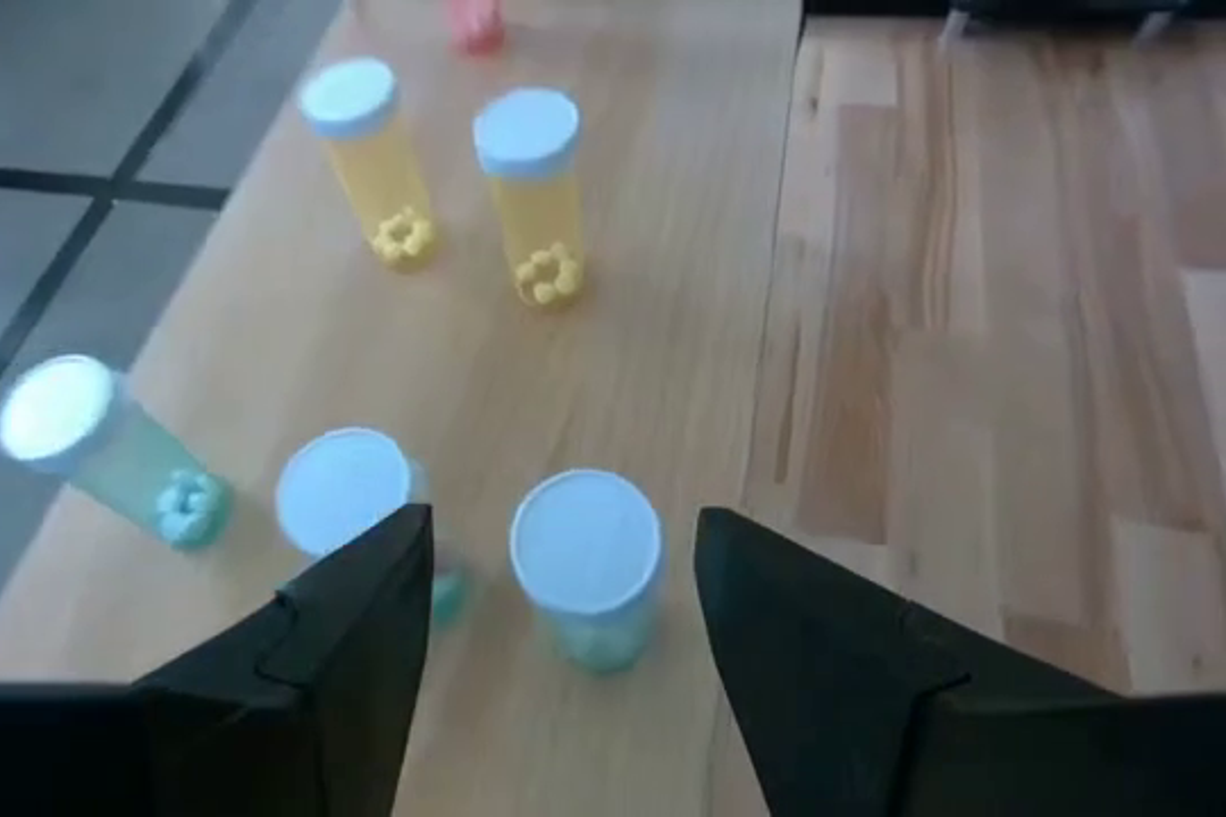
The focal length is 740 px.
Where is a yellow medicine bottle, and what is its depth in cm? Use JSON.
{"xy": [348, 98], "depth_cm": 19.8}
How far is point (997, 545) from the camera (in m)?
0.312
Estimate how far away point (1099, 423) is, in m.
0.331
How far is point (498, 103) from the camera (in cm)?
18.5
